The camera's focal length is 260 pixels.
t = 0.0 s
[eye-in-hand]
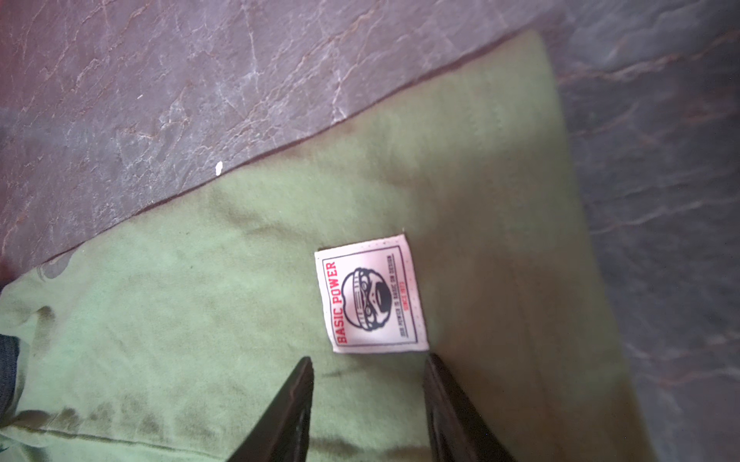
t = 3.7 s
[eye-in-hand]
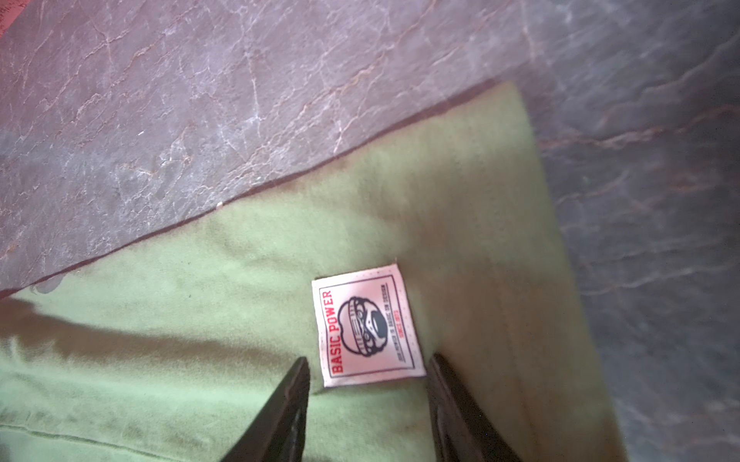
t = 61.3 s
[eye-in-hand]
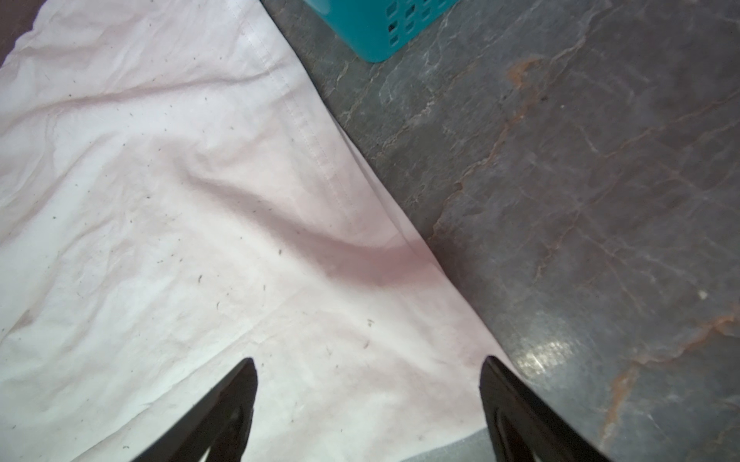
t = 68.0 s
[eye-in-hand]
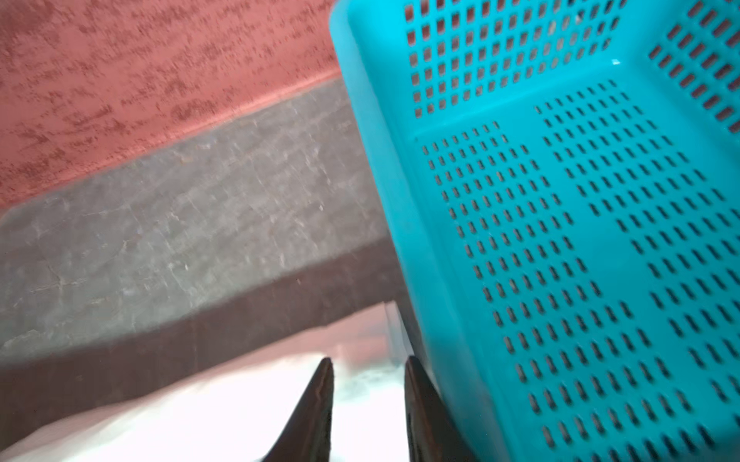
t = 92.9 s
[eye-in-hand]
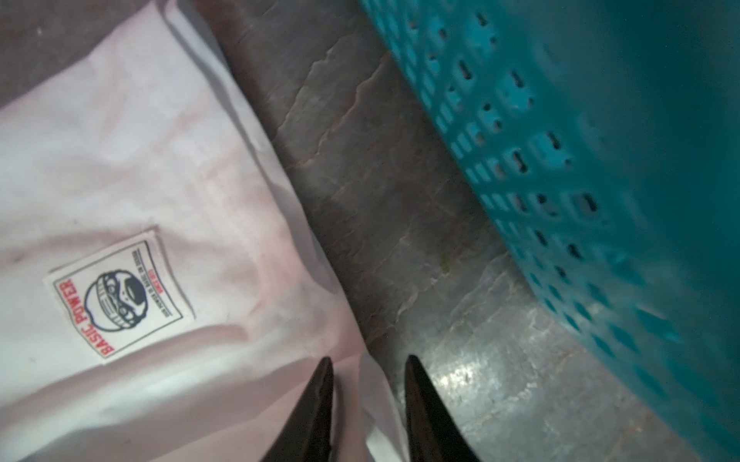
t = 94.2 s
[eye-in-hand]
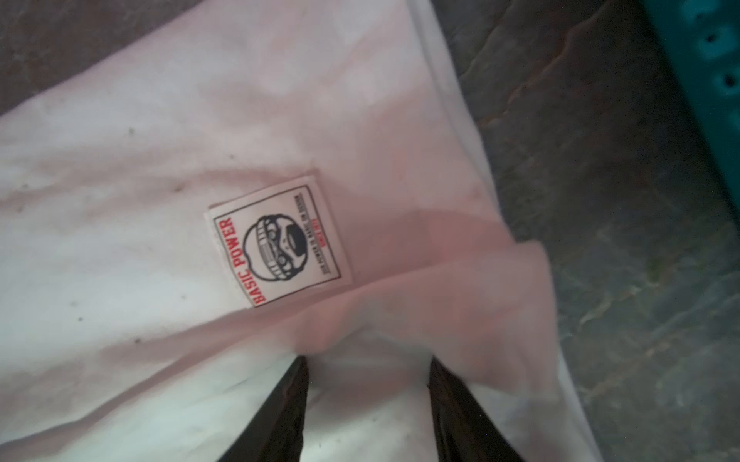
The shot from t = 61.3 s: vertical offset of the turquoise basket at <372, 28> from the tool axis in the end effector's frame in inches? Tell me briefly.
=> 4.4 inches up in the wrist view.
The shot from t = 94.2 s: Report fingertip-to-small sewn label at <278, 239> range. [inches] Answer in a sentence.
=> It measures 2.2 inches.
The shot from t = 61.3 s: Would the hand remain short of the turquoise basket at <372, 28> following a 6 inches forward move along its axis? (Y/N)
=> N
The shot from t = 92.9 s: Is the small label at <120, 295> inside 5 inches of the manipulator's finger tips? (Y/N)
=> Y
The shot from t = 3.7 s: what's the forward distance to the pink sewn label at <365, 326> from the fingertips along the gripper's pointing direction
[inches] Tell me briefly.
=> Something like 0.6 inches.
